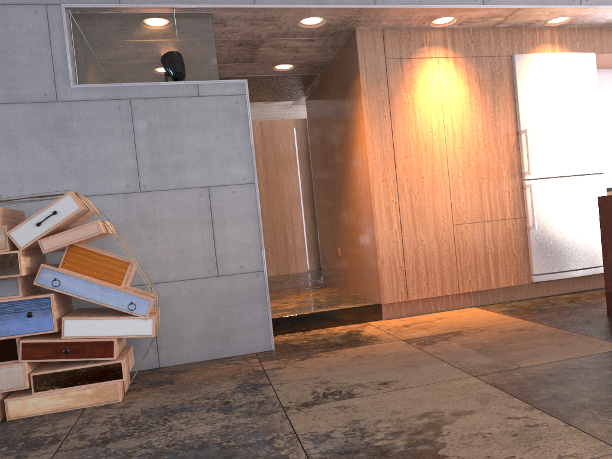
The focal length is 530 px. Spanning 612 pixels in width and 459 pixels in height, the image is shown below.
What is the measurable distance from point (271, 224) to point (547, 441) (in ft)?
24.1

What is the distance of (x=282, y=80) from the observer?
248 inches

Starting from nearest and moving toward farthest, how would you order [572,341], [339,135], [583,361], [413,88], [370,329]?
[583,361] < [572,341] < [370,329] < [413,88] < [339,135]

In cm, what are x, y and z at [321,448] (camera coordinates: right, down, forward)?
(-3, 89, 226)

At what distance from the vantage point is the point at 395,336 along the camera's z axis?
4257 mm

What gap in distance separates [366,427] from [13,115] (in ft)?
10.7

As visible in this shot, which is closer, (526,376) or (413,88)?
(526,376)

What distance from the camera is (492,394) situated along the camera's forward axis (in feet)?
8.91

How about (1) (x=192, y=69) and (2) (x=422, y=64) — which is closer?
(1) (x=192, y=69)

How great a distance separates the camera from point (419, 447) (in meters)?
2.18

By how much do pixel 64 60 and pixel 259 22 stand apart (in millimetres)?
1574

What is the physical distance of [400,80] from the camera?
4972 mm

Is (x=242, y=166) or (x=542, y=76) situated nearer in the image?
(x=242, y=166)

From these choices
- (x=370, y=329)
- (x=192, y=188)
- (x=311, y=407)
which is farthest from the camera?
(x=370, y=329)

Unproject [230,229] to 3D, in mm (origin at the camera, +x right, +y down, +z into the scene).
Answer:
(-765, -88, 4124)

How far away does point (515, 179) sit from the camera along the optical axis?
5272 mm

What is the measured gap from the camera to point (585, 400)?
2.50 meters

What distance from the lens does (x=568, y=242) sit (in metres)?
5.35

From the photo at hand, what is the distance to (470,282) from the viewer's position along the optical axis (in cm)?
516

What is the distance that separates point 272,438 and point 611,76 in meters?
5.90

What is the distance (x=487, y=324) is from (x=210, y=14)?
132 inches

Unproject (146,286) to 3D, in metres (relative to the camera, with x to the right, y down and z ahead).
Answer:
(-1.37, 0.34, 3.98)

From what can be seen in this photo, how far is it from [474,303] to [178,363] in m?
2.87
